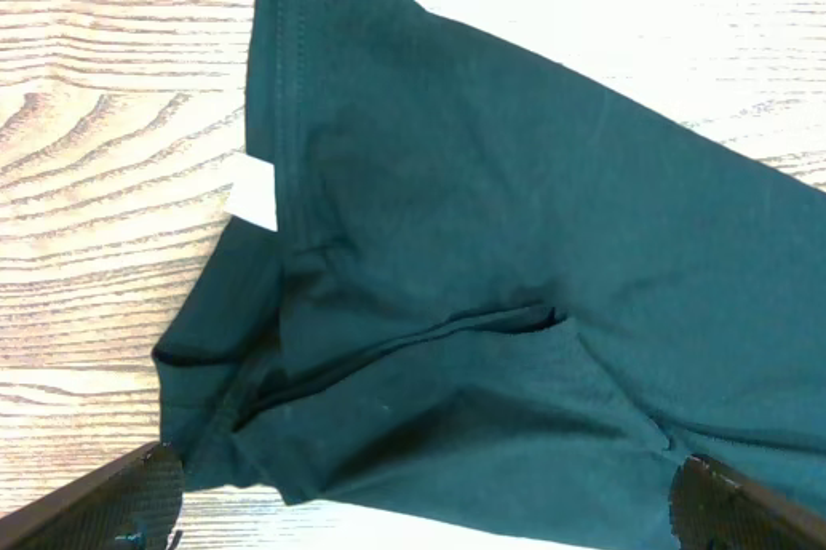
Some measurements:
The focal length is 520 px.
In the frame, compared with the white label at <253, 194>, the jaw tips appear lower.
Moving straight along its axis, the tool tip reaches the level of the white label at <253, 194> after 15.5 centimetres.
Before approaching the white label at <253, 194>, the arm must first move 7.8 centimetres left and 0.9 centimetres up.
